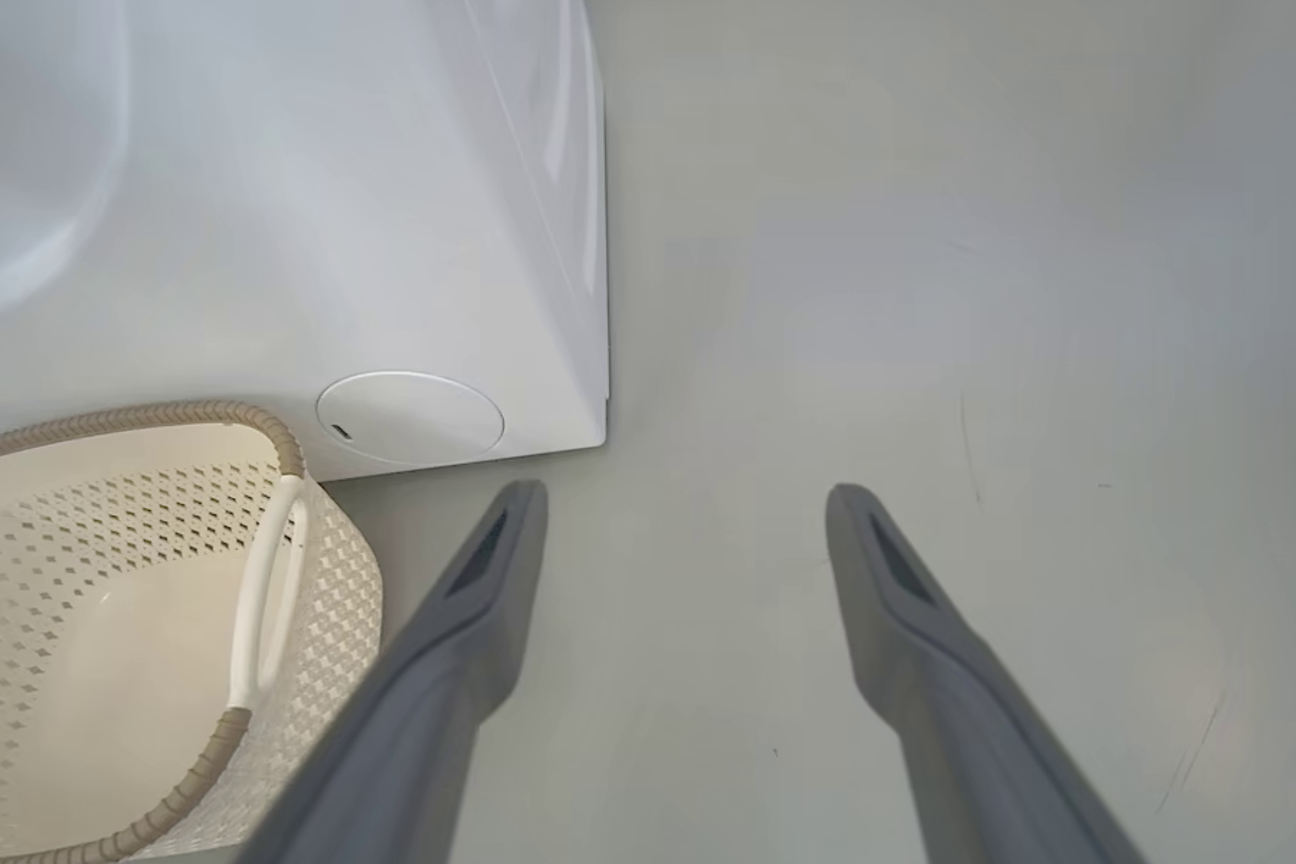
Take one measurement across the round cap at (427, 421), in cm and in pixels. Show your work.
Real size ≈ 10.8 cm
Endpoints: (318, 421), (504, 421)
Size in the image = 504 - 318 = 186 px
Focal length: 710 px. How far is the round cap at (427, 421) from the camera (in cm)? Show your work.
Depth = focal length × real size / size in the image = 710 × 10.8 / 186 = 41.2 cm
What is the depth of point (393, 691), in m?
0.066
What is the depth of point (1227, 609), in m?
0.360
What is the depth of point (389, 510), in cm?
47.5
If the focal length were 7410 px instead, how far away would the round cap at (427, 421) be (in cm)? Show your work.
Depth = focal length × real size / size in the image = 7410 × 10.8 / 186 = 430.3 cm
